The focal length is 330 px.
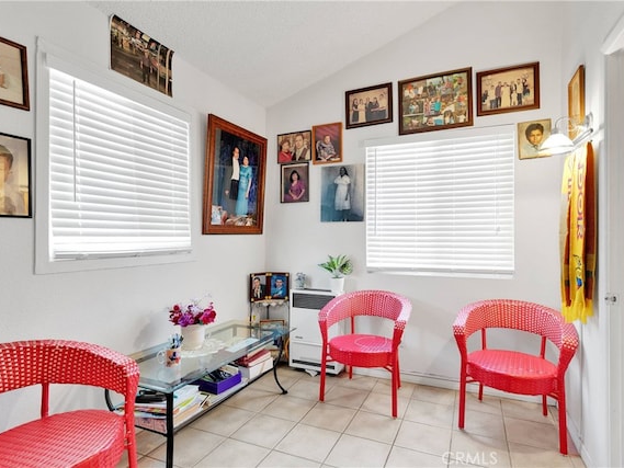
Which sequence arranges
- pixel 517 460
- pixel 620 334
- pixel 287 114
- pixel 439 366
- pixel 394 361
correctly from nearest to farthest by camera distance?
pixel 620 334 < pixel 517 460 < pixel 394 361 < pixel 439 366 < pixel 287 114

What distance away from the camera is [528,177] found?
98.8 inches

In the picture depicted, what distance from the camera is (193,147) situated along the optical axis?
8.76 ft

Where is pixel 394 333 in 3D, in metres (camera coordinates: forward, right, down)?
(2.32, 0.58, 0.70)

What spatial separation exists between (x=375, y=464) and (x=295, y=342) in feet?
4.56

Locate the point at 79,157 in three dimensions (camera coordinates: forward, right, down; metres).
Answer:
(1.93, -1.30, -0.43)

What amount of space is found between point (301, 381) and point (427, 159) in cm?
224

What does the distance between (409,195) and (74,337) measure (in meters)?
2.59

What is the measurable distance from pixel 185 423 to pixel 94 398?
589 mm

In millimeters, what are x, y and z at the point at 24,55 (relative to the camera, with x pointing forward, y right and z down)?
(1681, -1392, -869)

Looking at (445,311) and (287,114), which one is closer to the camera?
(445,311)

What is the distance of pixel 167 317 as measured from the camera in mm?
2433

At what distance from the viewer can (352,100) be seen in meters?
3.13

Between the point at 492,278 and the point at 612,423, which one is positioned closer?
the point at 612,423

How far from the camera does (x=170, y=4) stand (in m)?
2.07

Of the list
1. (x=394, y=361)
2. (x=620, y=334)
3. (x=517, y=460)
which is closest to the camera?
(x=620, y=334)

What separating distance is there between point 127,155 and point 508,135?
2.79 metres

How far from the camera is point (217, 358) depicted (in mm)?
2123

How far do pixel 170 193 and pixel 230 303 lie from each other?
1.12m

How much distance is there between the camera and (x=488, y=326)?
2.39 metres

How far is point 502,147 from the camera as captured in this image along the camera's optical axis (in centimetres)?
261

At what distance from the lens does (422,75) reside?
2.86m

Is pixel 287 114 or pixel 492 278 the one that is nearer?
pixel 492 278
